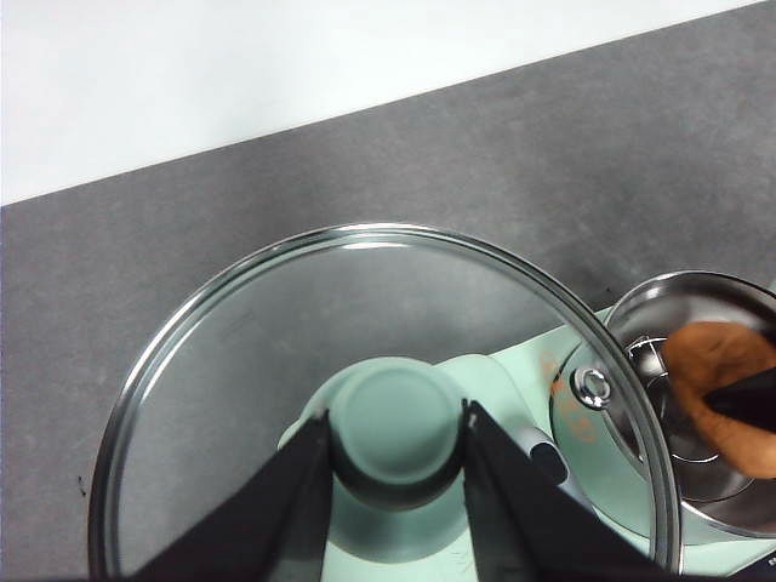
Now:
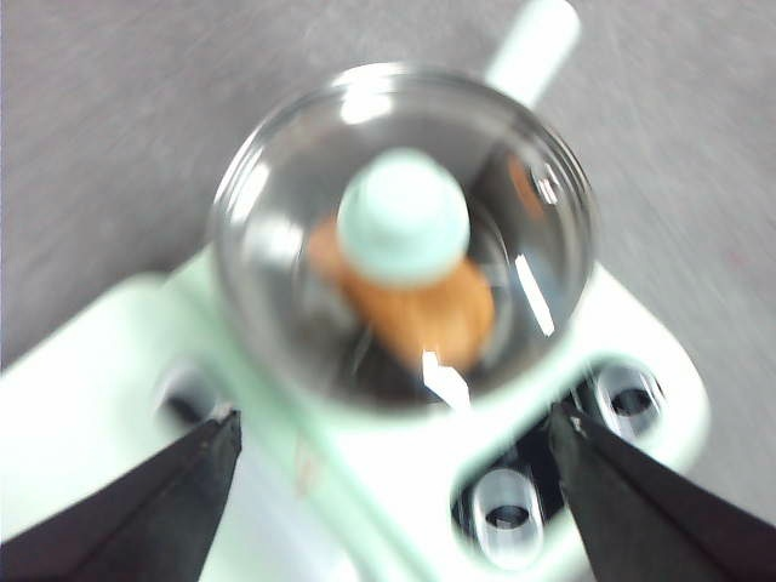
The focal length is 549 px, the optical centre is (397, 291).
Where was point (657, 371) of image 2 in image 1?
out of view
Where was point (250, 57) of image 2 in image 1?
[534, 214]
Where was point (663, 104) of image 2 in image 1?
out of view
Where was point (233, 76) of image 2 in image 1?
[519, 224]
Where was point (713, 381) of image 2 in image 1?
out of view
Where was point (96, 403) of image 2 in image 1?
hidden
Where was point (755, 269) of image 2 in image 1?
out of view
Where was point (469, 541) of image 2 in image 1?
out of view
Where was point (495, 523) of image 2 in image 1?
out of view
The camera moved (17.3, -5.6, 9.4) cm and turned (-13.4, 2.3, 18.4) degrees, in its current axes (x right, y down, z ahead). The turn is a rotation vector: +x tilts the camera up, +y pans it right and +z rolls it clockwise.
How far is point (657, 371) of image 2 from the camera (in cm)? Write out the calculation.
Match in image 1: out of view, so can't triangulate
Depth by eye ≈ 29.1 cm
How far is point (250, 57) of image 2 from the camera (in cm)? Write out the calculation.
Match in image 1: (534, 214)
Lens distortion: small
Without the rotation = (534, 214) rotated by (13.4, -2.3, -18.4) degrees = (466, 40)
Parallax in x = 466 − 250 = 216 px
Pixels from centre = 466 − 397 = 69 px
Depth = (focal length × move right − pixels from centre × move ahead) ÷ parallax = (549 × 17.3 − 69 × 9.4) ÷ 216 = (9497.7 − 648.6) ÷ 216 = 8849.1 ÷ 216 = 41.0 cm
